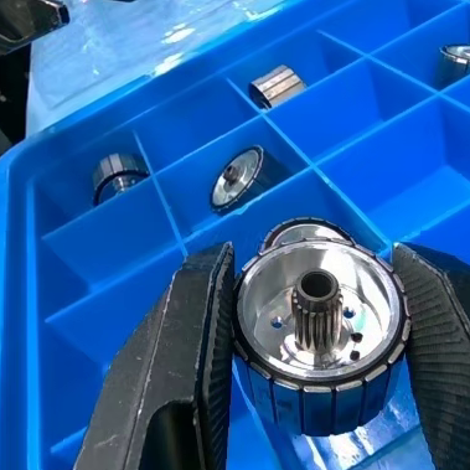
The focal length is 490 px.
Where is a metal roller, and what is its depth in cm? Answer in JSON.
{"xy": [321, 328], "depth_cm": 8.2}
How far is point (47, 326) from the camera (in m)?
0.16
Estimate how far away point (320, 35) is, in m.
0.24
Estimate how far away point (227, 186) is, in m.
0.20
